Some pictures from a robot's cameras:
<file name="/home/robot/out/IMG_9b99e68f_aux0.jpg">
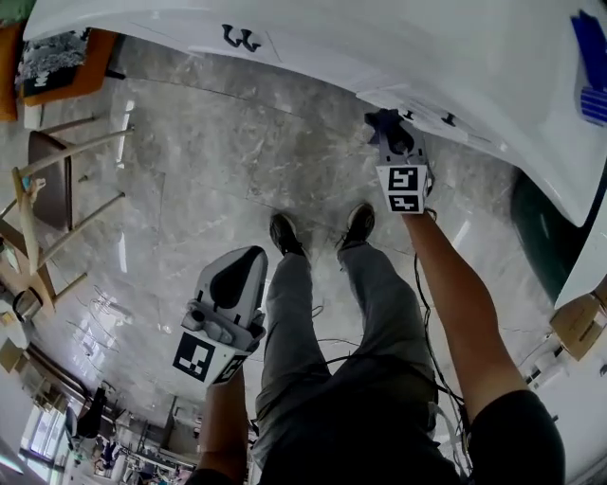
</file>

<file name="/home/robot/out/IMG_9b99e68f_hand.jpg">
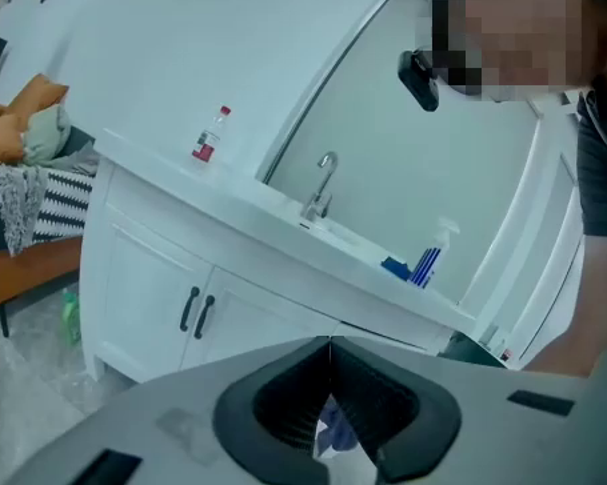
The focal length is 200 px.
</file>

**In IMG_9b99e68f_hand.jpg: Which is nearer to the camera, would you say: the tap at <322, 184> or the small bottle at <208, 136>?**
the small bottle

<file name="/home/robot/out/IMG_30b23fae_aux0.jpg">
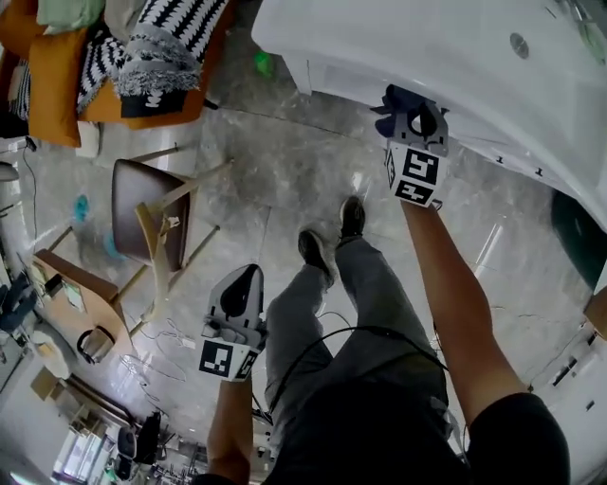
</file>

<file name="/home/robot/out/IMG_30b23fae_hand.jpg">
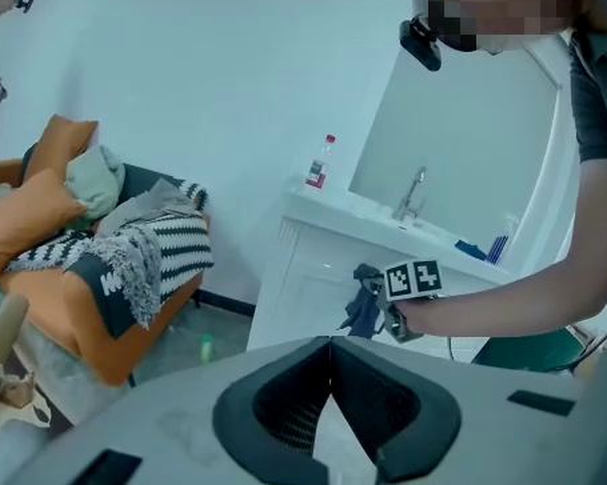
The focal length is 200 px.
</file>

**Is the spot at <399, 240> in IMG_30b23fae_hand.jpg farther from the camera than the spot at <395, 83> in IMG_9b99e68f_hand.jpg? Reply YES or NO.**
NO

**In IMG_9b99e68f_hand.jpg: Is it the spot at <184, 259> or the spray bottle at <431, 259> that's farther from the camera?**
the spray bottle at <431, 259>

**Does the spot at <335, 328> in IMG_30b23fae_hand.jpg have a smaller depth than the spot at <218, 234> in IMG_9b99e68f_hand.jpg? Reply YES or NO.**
NO

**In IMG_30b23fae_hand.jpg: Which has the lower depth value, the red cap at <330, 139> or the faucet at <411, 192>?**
the red cap

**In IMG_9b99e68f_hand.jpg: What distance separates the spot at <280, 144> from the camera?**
34.9 in

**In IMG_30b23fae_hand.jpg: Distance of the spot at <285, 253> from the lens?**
18.3 in

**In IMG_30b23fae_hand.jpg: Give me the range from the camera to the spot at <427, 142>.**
36.6 in

